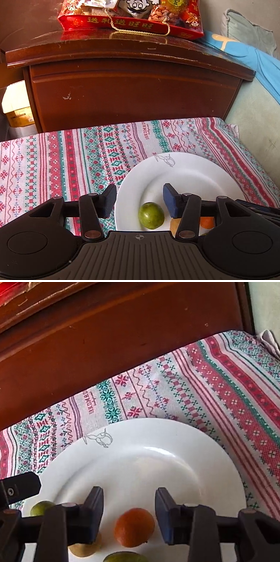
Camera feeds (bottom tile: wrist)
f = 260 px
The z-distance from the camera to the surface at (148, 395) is 30.9 cm.
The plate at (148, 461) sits 24.4 cm from the camera.
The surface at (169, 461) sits 23.5 cm from the camera.
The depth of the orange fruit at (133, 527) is 17.8 cm.
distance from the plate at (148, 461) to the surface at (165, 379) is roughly 11.5 cm
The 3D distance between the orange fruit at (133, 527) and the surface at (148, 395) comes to 16.8 cm.
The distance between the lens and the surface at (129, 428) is 26.8 cm.
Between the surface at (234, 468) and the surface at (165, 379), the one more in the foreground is the surface at (234, 468).
